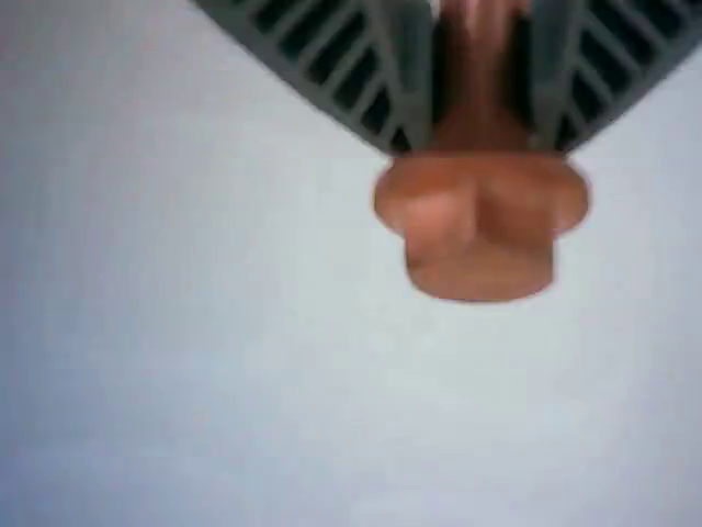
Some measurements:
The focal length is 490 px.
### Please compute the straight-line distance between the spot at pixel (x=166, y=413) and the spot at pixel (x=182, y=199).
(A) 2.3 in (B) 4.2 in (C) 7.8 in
B

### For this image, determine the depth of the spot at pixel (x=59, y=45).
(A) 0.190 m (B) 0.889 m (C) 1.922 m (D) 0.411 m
A

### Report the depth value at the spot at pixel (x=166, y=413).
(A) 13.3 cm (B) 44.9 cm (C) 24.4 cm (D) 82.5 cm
C

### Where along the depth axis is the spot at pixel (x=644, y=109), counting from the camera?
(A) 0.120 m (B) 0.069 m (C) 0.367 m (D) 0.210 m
D

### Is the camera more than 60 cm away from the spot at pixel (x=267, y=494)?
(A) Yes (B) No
B

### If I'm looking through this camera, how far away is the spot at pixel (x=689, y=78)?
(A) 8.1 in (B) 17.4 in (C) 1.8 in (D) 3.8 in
A

